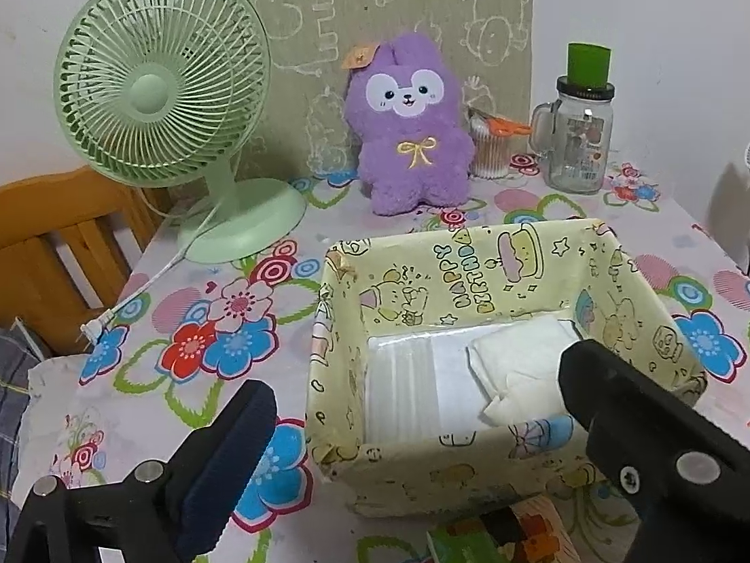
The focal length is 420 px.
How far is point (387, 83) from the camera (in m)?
0.450
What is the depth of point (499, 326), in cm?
32.3
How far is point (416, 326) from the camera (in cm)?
31.6
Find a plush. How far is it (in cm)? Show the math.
Location: (403, 101)
Opposite edges: (359, 136), (459, 113)
Span in the image = √((459 - 359)² + (136 - 113)²) = 103 px
Actual span ≈ 12.0 cm
Depth = focal length × actual span / span in the image = 420 × 12.0 / 103 = 48.9 cm
